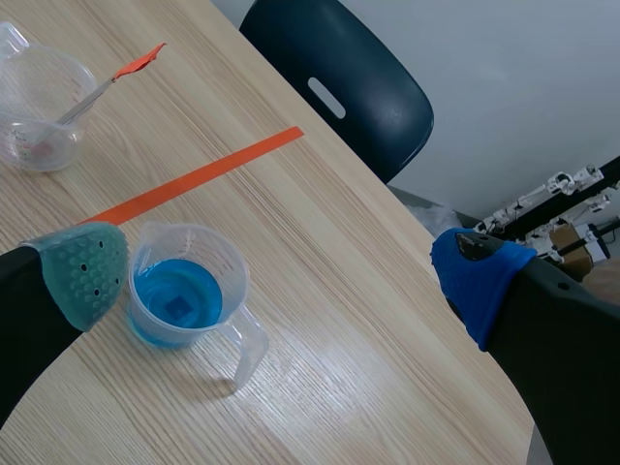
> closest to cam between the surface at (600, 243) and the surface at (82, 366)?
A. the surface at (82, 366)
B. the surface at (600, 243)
A
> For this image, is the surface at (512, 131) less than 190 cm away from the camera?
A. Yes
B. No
A
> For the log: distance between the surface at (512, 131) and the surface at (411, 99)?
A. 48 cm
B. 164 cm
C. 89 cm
C
